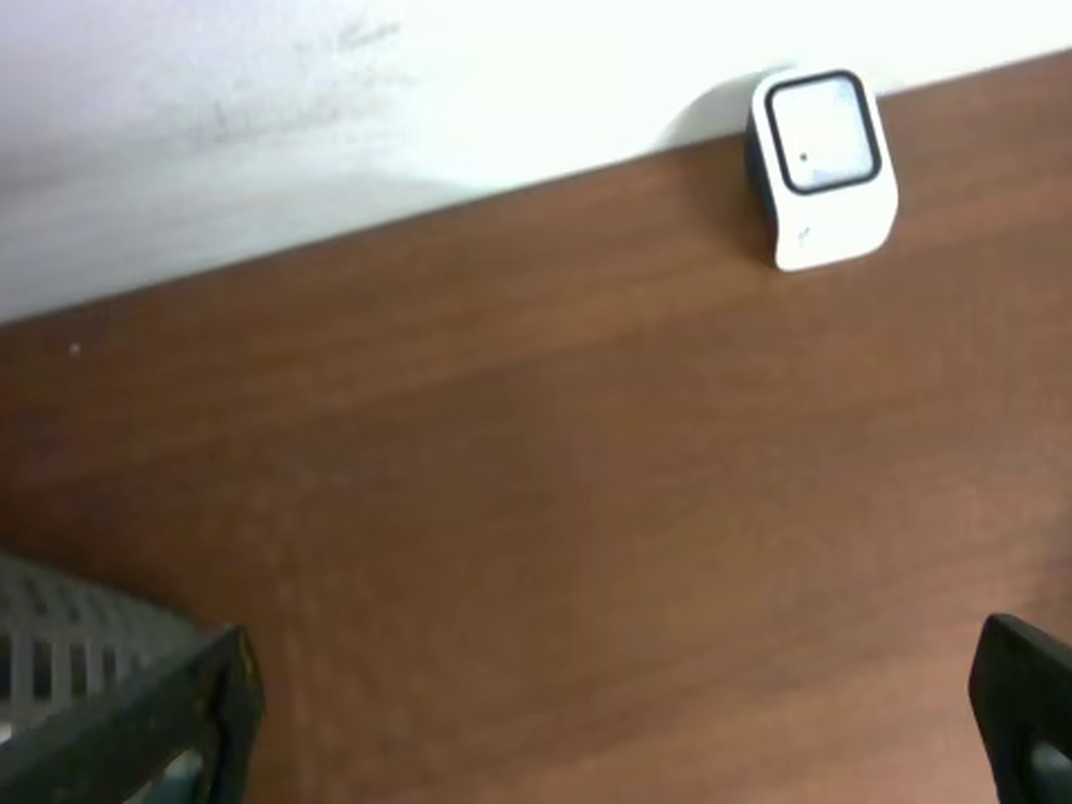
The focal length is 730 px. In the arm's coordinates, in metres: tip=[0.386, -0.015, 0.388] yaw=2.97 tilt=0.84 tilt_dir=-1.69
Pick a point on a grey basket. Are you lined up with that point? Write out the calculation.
Grey basket: at (30, 637)
Spot straight below the gripper: (649, 691)
Offset right in the image: about -0.273 m
Offset up in the image: about 0.017 m
Image right, in the arm's axes = (cos(yaw), sin(yaw)) = (cos(2.97), sin(2.97)) = (-0.985, 0.171)
Image up, in the arm's axes = (-sin(yaw), cos(yaw)) = (-0.171, -0.985)
Move = offset right * image right + offset up * image up = -0.273 * (-0.985, 0.171) + 0.017 * (-0.171, -0.985) = (0.266, -0.063) m
Target = tip + move = (0.386, -0.015) + (0.266, -0.063) = (0.652, -0.078) m
Length of the move = sqrt(0.266^2 + (-0.063)^2) = 0.273 m
Lined up (within 0.02 m)? 0.273 >= 0.02, so no
